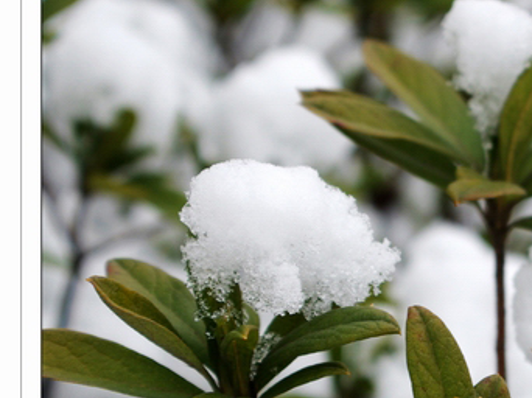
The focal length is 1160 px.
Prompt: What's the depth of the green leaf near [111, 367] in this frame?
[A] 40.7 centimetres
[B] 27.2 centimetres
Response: B

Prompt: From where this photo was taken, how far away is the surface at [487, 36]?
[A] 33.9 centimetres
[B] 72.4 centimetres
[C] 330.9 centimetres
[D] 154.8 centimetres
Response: A

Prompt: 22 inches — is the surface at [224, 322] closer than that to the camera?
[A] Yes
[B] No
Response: A

